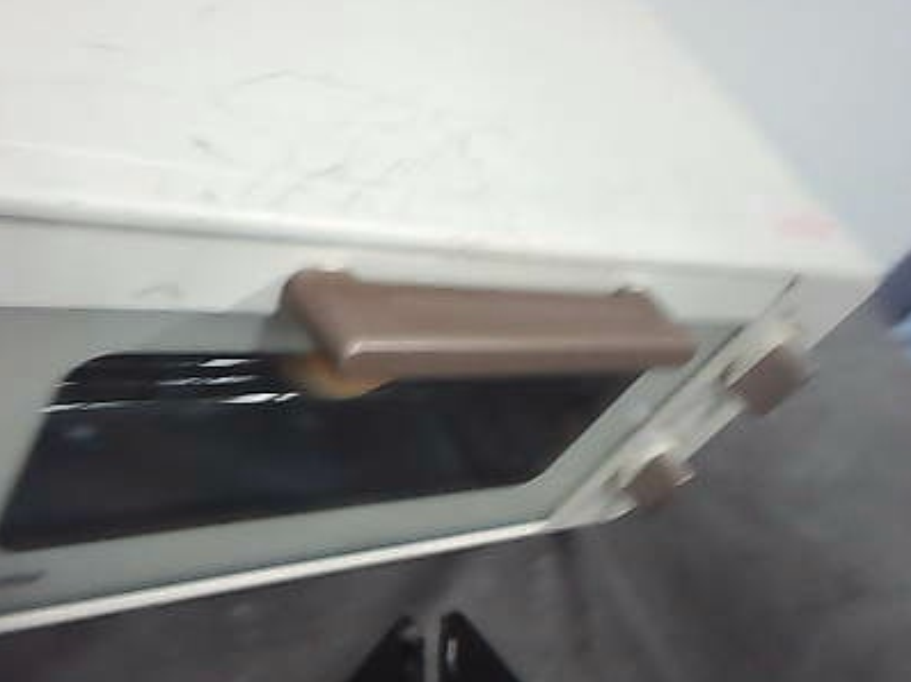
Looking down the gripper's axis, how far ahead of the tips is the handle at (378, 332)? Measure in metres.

0.113 m

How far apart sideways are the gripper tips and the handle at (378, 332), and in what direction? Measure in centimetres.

Left by 1.3 cm

